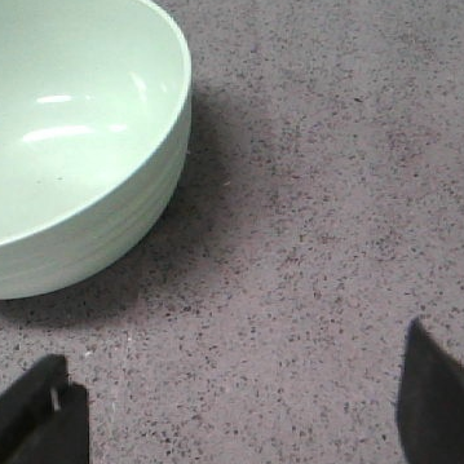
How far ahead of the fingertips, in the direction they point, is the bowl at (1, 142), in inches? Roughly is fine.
I'd say 12 inches.

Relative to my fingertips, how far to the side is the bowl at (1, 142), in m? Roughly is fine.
0.15 metres left, approximately.

